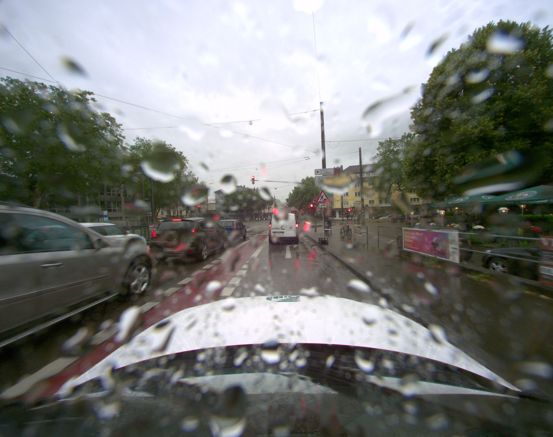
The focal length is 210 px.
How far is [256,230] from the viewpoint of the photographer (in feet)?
37.5

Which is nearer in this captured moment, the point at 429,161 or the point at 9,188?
the point at 429,161

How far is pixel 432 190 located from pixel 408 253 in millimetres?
19131

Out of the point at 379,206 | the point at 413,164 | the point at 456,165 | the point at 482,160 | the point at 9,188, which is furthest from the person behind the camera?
the point at 379,206

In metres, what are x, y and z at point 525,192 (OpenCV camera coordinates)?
(14.12, -1.42, 11.94)

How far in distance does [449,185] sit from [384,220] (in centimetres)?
2216

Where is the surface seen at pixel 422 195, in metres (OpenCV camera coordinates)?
(15.81, -2.42, 22.96)

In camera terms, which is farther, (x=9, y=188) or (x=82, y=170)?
(x=9, y=188)

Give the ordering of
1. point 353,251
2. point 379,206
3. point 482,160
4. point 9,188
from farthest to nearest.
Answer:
point 379,206 > point 9,188 > point 482,160 > point 353,251

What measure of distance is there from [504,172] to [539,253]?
66.5 ft

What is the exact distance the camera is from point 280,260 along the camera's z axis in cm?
1139

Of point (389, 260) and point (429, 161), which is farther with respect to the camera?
point (429, 161)

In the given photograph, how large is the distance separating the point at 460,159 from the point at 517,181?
11.3 m

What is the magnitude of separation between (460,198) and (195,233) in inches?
757

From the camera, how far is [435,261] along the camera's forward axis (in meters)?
5.98

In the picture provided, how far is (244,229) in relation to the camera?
1319cm

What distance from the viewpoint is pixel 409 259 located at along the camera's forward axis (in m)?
7.06

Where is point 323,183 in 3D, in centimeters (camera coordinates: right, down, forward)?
(395, -306, 1899)

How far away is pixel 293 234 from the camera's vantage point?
1148cm

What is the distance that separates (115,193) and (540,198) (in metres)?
70.4

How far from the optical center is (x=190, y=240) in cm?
693

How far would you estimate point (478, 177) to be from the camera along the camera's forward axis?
1859 centimetres

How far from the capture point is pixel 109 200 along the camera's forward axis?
51.8m
